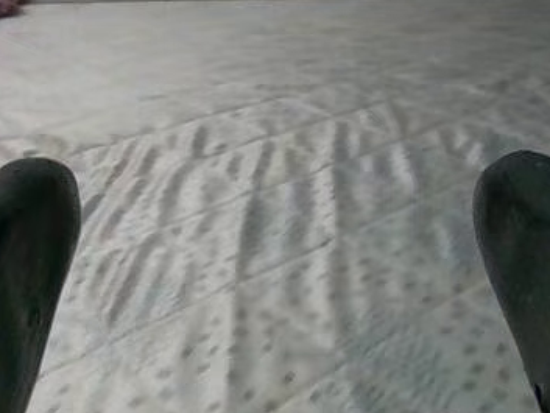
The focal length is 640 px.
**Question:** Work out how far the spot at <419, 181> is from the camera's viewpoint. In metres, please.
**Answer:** 0.575 m.

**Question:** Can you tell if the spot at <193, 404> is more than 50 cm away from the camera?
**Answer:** no

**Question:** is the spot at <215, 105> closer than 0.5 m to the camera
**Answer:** no

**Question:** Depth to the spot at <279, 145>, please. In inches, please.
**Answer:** It's about 25.6 in away.

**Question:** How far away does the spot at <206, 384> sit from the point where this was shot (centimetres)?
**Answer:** 36.0 cm from the camera.

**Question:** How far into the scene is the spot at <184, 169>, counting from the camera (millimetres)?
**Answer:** The spot at <184, 169> sits about 605 mm away.

